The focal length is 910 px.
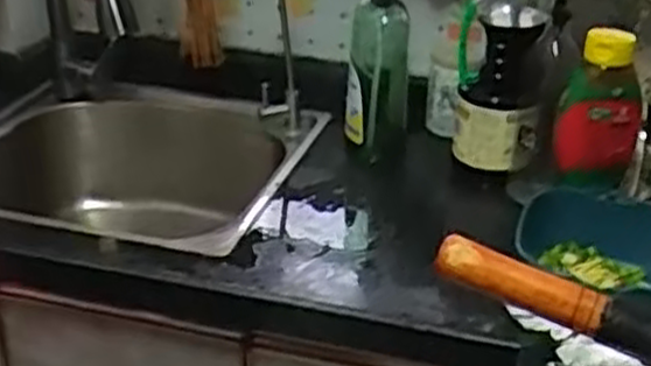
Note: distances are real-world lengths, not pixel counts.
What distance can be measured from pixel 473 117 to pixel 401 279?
22.0 centimetres

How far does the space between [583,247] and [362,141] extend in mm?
346

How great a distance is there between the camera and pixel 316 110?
1.320 metres

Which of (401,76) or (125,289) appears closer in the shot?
(125,289)

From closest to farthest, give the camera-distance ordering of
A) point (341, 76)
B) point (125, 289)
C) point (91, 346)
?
point (125, 289), point (91, 346), point (341, 76)

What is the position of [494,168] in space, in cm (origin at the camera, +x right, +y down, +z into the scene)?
(21.3, -1.9, 113.9)

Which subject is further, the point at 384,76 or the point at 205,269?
the point at 384,76

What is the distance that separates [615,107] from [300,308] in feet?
1.325

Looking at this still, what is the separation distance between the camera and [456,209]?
46.65 inches

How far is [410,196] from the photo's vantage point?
3.969ft

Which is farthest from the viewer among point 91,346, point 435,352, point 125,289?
point 91,346

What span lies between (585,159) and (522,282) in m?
0.386

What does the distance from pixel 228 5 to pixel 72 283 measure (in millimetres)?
541

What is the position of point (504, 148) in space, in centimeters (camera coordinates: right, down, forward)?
(22.1, -4.3, 111.1)

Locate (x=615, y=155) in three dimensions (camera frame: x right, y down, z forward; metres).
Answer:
(0.328, -0.031, 1.012)

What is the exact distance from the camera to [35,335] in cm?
115.9

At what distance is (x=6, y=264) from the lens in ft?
3.534

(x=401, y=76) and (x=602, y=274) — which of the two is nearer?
(x=602, y=274)

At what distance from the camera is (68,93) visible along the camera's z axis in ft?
4.705

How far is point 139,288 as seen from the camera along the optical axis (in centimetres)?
101.1

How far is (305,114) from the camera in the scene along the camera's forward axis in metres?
1.316

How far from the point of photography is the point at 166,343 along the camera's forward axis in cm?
106.9

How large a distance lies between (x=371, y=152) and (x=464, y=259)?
55.0 centimetres
